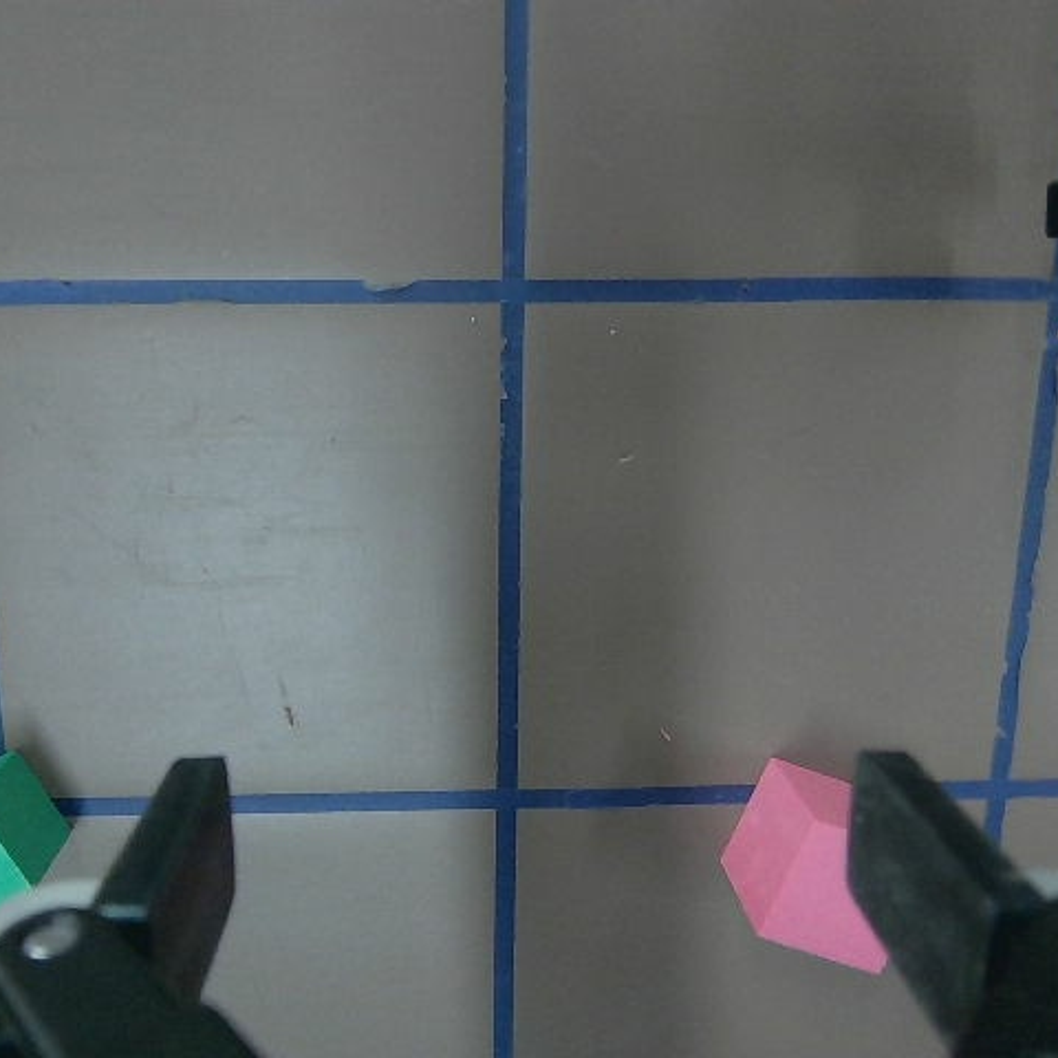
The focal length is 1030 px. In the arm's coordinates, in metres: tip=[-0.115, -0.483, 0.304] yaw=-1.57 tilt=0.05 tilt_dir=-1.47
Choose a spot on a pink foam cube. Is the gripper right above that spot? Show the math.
Pink foam cube: at (787, 849)
Going straight down, the gripper lands at: (473, 476)
Gap right in the image: about 0.132 m
Gap up in the image: about -0.160 m
Image right, in the arm's axes = (cos(yaw), sin(yaw)) = (cos(-1.57), sin(-1.57)) = (0.001, -1.000)
Image up, in the arm's axes = (-sin(yaw), cos(yaw)) = (1.000, 0.001)
Move = gap right * image right + gap up * image up = 0.132 * (0.001, -1.000) + (-0.160) * (1.000, 0.001) = (-0.160, -0.132) m
New position = tip + move = (-0.115, -0.483) + (-0.160, -0.132) = (-0.275, -0.615) m
Distance to move = sqrt((-0.160)^2 + (-0.132)^2) = 0.207 m
Lined up (within 0.02 m)? 0.207 >= 0.02, so no
